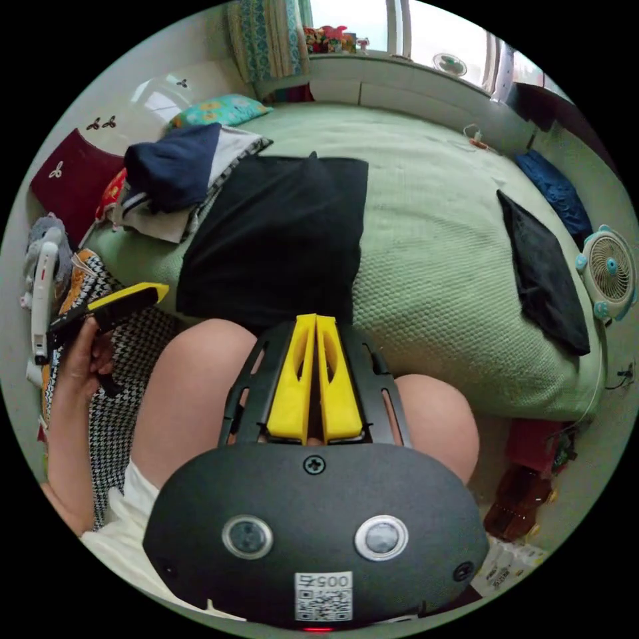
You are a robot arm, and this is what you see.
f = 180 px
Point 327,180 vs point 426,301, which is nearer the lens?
point 426,301

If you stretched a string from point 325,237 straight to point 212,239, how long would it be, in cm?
18.1 centimeters

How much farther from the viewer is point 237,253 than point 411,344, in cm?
3.3 centimeters

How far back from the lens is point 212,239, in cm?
24.8 centimeters

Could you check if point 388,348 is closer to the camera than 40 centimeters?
yes

